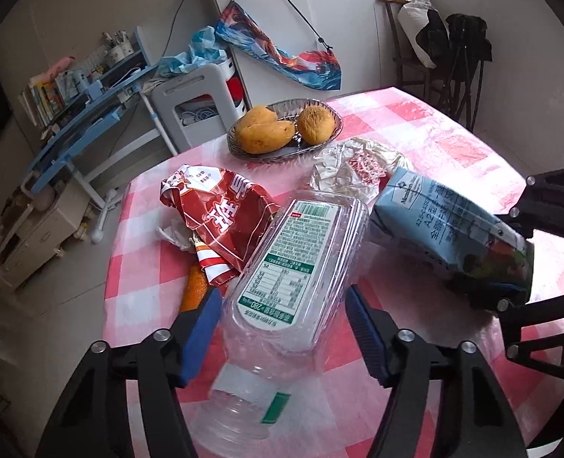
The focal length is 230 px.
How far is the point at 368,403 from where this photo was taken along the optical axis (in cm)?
10.3

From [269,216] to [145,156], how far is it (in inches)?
52.54

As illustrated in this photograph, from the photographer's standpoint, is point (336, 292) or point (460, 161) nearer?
point (336, 292)

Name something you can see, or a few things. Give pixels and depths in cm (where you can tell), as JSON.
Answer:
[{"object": "orange scrap", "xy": [196, 286], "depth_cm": 16.4}, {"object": "blue desk", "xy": [90, 109]}, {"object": "red snack bag", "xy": [222, 218], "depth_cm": 19.8}, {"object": "crushed clear plastic bottle", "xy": [294, 256]}, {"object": "crumpled white wrapper", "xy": [351, 165], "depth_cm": 19.0}, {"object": "grey stool", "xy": [200, 97], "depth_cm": 86.1}]

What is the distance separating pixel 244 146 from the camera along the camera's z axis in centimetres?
25.7

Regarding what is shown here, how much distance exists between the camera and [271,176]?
246 millimetres

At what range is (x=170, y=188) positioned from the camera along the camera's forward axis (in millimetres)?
187

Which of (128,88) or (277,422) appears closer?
(277,422)

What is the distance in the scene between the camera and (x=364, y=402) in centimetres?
10.5

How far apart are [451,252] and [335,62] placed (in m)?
1.14

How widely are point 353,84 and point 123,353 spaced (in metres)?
1.37

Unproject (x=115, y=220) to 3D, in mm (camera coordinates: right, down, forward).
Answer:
(-900, -48, 1030)

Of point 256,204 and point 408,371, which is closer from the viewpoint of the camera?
point 408,371

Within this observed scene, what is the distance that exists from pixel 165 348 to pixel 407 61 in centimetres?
145.0

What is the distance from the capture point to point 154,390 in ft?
0.15

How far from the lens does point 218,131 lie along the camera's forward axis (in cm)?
100.0

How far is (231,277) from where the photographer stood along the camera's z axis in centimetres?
17.2

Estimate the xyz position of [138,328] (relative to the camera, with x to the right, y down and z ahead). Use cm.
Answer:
(-12.6, 8.7, 16.3)
